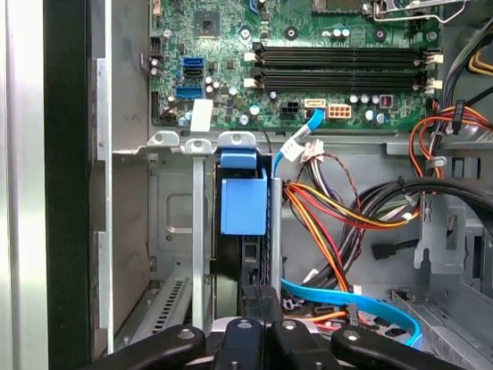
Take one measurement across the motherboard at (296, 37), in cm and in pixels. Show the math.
Real span ≈ 24.0 cm
Opposite edges: (150, 37), (438, 37)
Span in pixels = 438 - 150 = 288 px
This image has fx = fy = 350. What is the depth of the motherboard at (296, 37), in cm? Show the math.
Depth = focal length × real span / span in pixels = 350 × 24.0 / 288 = 29.2 cm
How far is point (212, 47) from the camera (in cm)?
29.8
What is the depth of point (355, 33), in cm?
29.6
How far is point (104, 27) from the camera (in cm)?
15.2
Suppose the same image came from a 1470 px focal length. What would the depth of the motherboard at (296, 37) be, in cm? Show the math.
Depth = focal length × real span / span in pixels = 1470 × 24.0 / 288 = 122.5 cm
